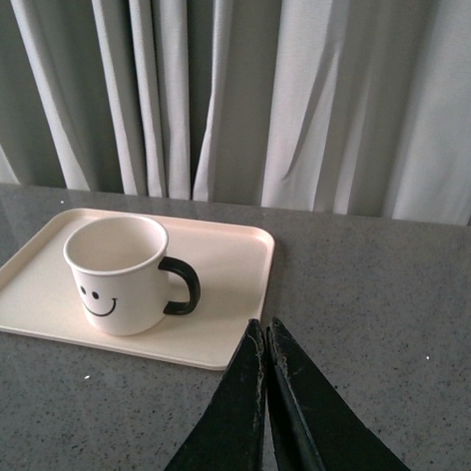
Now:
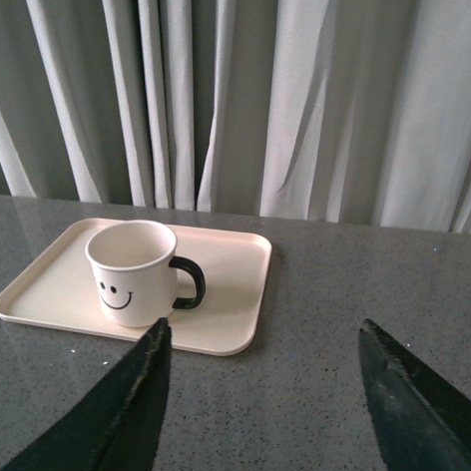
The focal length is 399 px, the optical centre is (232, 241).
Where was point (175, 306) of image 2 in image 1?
[166, 312]
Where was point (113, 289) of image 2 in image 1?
[95, 295]
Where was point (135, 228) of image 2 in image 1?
[121, 224]
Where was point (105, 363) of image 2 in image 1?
[87, 377]
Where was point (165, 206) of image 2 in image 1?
[158, 194]
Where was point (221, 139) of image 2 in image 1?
[219, 122]
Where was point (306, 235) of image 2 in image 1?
[312, 228]
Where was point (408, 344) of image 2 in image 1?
[427, 357]
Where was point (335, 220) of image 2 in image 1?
[344, 211]
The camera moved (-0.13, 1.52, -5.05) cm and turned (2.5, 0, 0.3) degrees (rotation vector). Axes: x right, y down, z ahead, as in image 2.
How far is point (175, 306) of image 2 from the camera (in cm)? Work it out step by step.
Same point in image 1: (166, 312)
Lens distortion: small
Corrected for the turn = (166, 312) rotated by (-2.5, 0, -0.3) degrees = (166, 330)
Shift in y = 330 - 306 = 24 px
Pixels from centre = 330 - 241 = 89 px
Depth = (focal length · move down - pixels from centre · move ahead) / shift = (399 · 1.52 - 89 · (-5.05)) / 24 = (606.48 - (-449.45)) / 24 = 1055.93 / 24 = 44.0 cm
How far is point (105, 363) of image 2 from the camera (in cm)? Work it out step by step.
Same point in image 1: (87, 377)
Lens distortion: small
Corrected for the turn = (87, 377) rotated by (-2.5, 0, -0.3) degrees = (85, 398)
Shift in y = 398 - 363 = 35 px
Pixels from centre = 398 - 241 = 157 px
Depth = (focal length · move down - pixels from centre · move ahead) / shift = (399 · 1.52 - 157 · (-5.05)) / 35 = (606.48 - (-792.85)) / 35 = 1399.33 / 35 = 40.0 cm
